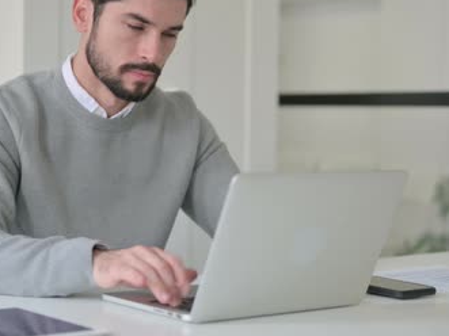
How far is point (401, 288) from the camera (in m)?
1.778
